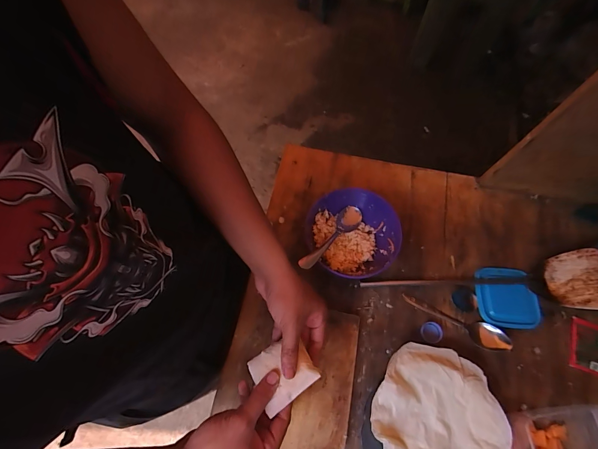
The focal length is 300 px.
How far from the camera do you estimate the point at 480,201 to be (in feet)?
1.900

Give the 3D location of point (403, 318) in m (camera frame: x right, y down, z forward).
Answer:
(0.174, 0.157, 0.505)

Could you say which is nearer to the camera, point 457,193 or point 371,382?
point 371,382

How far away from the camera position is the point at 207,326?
44.1cm

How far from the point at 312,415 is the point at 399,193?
0.413m

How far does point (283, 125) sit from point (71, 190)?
4.974ft

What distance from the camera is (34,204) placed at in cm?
16.7

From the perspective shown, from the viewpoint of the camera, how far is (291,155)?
0.615 metres

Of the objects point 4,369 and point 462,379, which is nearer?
point 4,369

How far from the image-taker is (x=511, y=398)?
45.4 cm

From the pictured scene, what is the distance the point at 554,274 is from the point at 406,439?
35.6 centimetres

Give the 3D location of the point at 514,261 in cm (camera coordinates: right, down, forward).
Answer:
(37.4, 6.4, 52.6)

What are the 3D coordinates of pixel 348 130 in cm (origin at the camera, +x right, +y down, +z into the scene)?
(26.8, -51.2, 163.9)

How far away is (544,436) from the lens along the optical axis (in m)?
0.431

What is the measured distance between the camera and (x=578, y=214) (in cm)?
56.2

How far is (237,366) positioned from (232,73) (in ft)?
5.563

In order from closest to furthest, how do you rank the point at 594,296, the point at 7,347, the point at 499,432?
the point at 7,347
the point at 499,432
the point at 594,296

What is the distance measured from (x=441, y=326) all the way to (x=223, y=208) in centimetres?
39.4

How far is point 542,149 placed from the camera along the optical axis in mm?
459

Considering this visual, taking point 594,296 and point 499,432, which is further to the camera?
point 594,296

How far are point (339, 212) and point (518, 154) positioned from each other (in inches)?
11.91

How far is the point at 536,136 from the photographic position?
1.452 ft

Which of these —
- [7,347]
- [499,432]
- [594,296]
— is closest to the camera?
[7,347]
